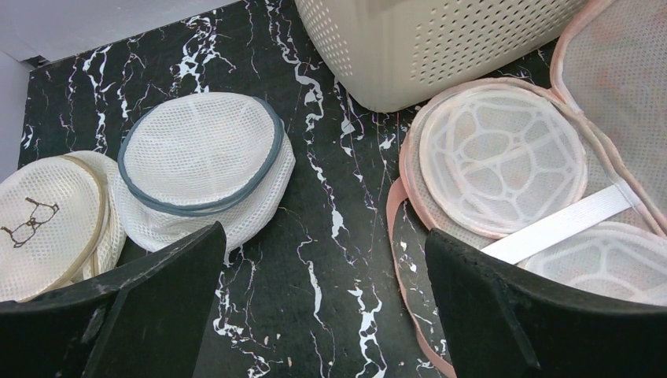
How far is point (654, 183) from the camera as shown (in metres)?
0.29

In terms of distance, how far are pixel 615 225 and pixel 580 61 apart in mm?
160

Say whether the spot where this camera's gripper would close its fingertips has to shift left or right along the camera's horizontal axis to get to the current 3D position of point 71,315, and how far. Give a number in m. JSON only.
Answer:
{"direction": "left", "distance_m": 0.045}

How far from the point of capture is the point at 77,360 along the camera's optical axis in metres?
0.06

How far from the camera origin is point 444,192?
0.30 metres

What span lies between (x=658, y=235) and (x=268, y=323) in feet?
1.14

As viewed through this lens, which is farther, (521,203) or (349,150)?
(349,150)

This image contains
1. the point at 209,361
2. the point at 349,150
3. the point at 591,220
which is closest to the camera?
the point at 591,220

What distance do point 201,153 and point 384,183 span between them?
0.19 meters

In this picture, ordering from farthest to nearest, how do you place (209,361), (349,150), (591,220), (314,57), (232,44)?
(232,44)
(314,57)
(349,150)
(209,361)
(591,220)

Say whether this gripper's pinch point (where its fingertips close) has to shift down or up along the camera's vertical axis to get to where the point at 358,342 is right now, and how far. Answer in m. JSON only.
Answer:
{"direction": "down", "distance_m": 0.113}

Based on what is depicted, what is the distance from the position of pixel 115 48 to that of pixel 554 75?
56.3 centimetres

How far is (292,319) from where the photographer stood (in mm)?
314

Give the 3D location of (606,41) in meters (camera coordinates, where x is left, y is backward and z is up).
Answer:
(-0.259, -0.313, 0.140)

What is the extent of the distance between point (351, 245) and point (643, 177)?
0.879 ft

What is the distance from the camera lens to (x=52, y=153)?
0.43 m

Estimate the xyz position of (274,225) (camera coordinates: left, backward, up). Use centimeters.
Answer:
(5.4, -34.9, -3.4)

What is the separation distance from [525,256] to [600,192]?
0.09m

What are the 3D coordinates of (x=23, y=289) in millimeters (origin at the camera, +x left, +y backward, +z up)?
(301, -332, -96)

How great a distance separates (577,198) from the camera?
297 millimetres

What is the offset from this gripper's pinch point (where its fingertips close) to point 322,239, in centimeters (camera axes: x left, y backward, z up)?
(0.3, -18.7, -2.8)

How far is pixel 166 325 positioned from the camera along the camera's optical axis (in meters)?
0.10

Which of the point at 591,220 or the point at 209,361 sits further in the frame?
the point at 209,361

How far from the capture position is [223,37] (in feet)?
1.51

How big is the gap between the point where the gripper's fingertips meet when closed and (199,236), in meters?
0.05

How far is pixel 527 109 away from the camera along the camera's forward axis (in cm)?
32.4

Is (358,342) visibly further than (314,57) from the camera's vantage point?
No
